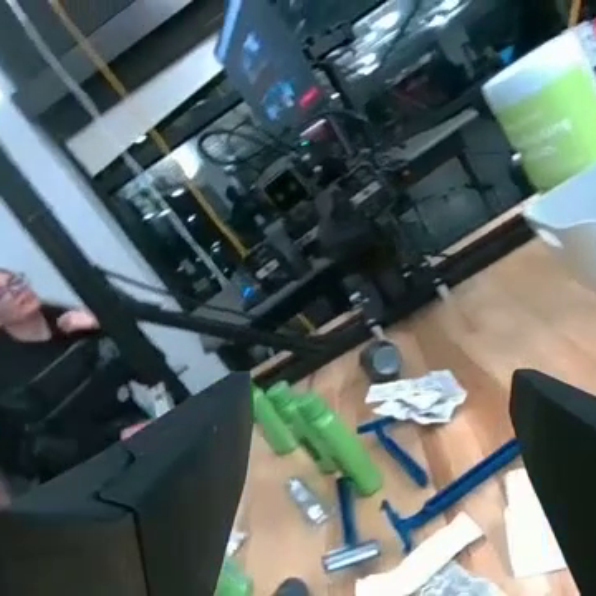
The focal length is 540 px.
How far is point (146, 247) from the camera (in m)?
3.15
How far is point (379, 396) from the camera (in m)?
0.56
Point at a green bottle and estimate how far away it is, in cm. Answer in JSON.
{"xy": [353, 461], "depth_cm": 43.9}
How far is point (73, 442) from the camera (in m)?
0.86
